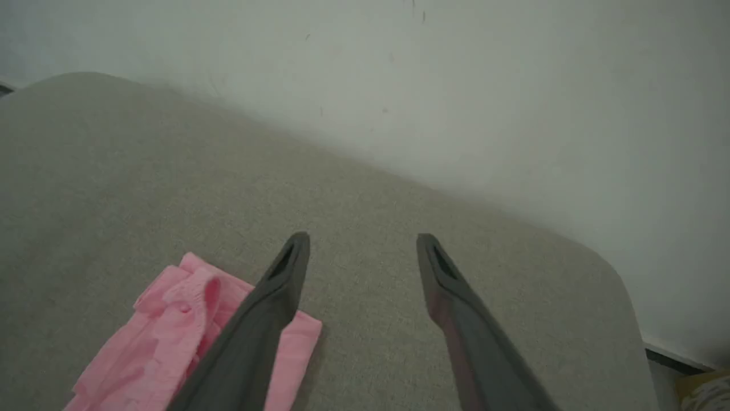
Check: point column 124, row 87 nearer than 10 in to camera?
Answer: no
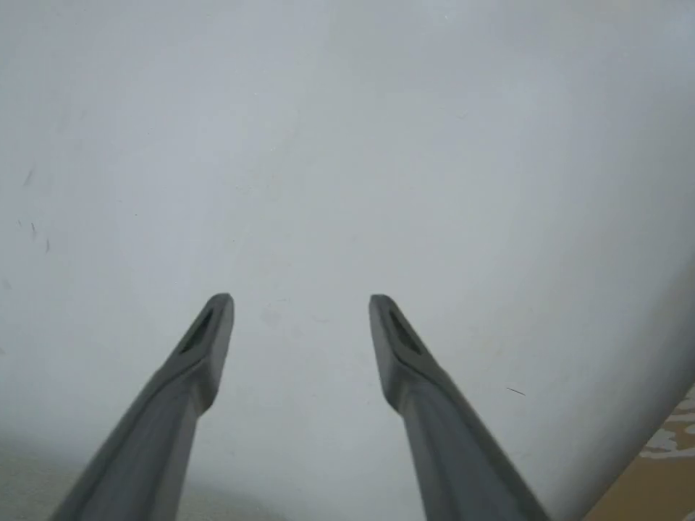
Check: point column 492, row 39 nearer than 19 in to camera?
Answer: yes
